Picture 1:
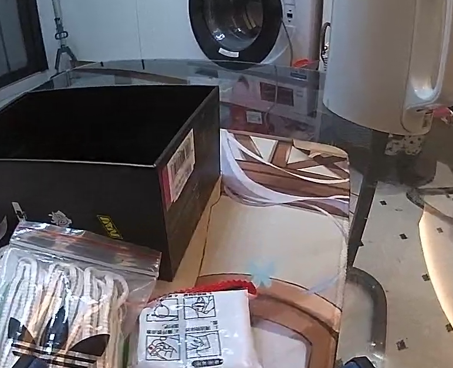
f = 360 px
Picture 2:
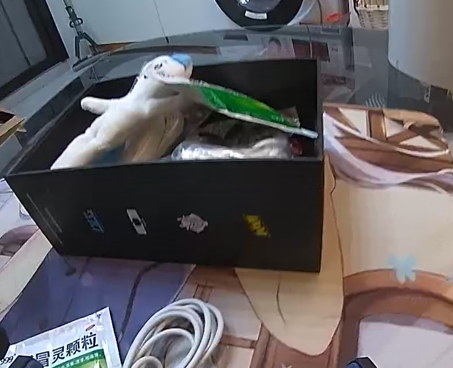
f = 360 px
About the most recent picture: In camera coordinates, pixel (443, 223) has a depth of 19.7 cm.
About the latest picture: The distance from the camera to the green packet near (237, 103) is 19.2 cm.
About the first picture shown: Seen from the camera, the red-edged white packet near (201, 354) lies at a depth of 13.2 cm.
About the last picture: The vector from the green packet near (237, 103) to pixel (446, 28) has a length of 28.2 cm.
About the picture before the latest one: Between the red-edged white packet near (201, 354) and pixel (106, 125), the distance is 21.1 cm.
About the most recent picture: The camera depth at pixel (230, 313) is 17.6 cm.
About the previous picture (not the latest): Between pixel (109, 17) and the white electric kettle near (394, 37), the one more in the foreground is the white electric kettle near (394, 37).
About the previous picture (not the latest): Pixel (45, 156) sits 31.1 cm from the camera.
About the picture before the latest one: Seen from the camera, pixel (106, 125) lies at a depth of 28.3 cm.
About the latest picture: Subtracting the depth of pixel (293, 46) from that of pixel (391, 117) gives -19.8 cm.
